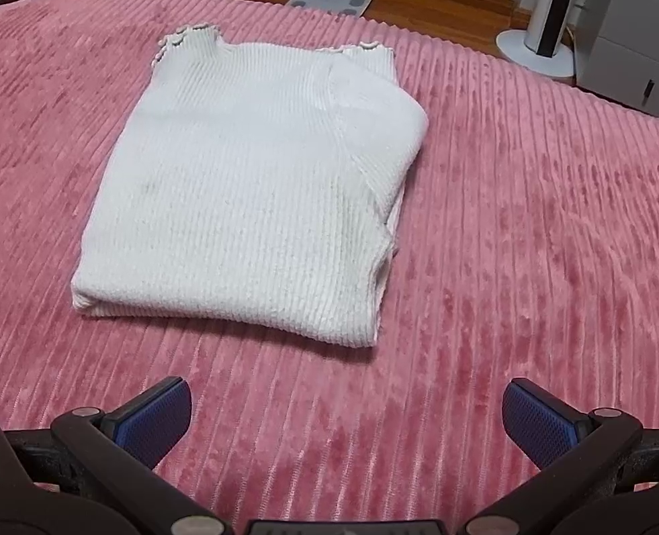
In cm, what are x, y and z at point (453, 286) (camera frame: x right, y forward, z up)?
(7.6, 30.4, -1.2)

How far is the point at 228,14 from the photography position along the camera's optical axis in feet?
1.631

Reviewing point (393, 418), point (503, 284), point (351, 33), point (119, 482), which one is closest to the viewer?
point (119, 482)

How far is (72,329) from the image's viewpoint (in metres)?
0.288

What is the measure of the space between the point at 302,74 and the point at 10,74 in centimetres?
34.7

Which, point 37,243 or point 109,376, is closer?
point 109,376

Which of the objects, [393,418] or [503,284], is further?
[503,284]

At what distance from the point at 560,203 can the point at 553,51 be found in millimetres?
1307

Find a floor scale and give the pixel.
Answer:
(330,3)

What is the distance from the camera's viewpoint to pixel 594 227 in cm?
33.7

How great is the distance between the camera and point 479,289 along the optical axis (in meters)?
0.303

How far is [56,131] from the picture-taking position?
388mm

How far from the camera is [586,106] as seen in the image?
437 mm

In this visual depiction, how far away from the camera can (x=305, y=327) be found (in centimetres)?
26.0

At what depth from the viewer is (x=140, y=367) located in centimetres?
27.4

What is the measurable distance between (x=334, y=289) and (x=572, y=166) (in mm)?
250

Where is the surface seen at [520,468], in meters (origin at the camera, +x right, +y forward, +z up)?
(0.103, 0.242, -0.109)

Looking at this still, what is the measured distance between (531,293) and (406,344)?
0.091m
